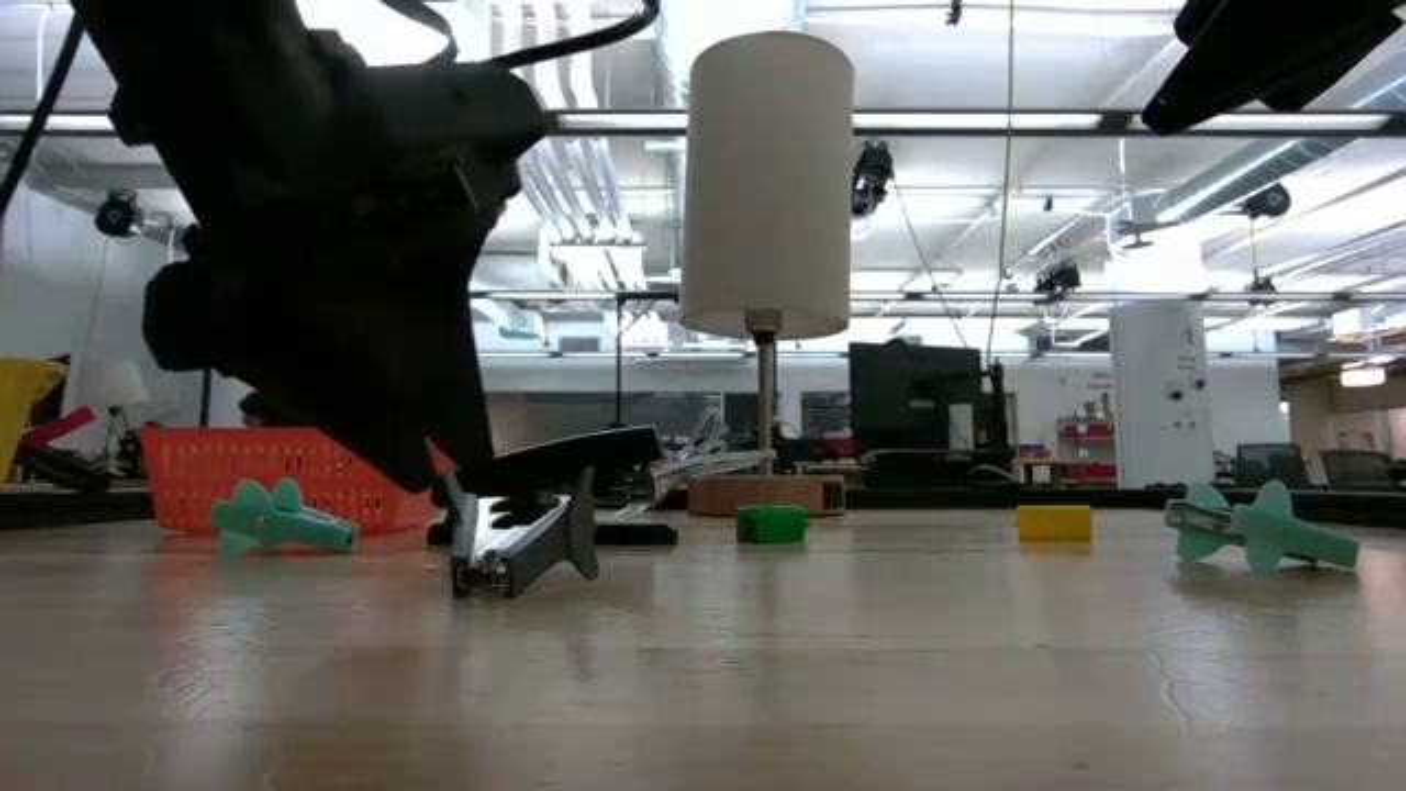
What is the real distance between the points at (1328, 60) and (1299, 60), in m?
0.011
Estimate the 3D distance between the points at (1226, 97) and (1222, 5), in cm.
3.1
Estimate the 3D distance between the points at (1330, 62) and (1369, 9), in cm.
4.1
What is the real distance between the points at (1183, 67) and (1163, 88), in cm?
0.7
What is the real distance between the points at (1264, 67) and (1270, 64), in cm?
0.2
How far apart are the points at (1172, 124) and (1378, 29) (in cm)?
6.4
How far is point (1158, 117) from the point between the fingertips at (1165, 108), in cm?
0.7
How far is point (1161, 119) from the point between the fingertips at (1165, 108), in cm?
0.7
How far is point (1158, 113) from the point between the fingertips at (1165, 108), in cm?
0.7
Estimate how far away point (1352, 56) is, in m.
0.233
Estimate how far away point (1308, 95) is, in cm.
27.4
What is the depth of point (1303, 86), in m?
0.273
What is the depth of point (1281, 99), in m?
0.289
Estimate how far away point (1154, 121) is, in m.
0.229
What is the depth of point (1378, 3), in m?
0.190
